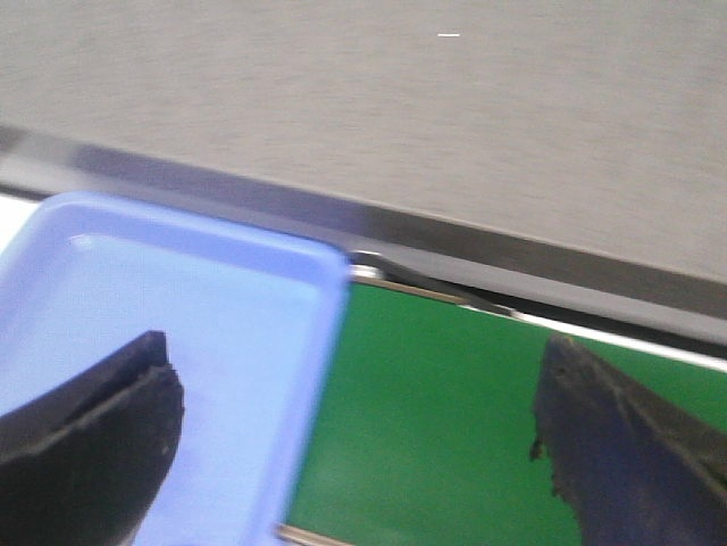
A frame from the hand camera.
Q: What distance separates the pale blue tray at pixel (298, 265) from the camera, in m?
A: 0.444
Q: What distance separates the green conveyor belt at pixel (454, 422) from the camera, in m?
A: 0.319
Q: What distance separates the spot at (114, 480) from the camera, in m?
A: 0.083
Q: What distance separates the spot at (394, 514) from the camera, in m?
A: 0.289
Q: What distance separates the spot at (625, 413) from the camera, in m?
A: 0.080
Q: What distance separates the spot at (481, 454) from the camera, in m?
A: 0.308
